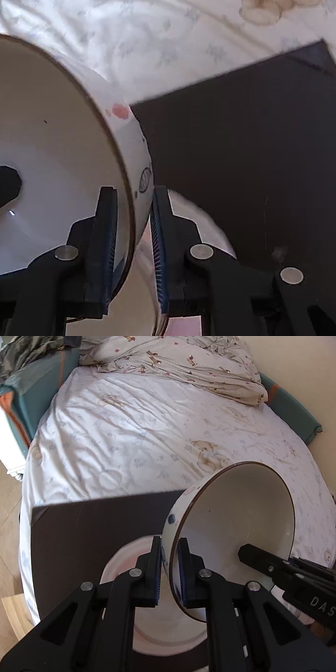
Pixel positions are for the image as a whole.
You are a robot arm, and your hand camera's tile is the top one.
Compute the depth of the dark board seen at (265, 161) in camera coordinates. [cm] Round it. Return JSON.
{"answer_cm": 27}

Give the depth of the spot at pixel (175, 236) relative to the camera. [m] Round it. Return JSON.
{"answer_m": 0.09}

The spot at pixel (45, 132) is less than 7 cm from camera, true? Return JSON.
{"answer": false}

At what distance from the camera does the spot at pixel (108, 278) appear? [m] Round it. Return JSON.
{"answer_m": 0.08}

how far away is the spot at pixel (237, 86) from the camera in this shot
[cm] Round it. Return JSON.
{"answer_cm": 30}

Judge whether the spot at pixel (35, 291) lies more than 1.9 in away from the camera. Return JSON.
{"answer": true}

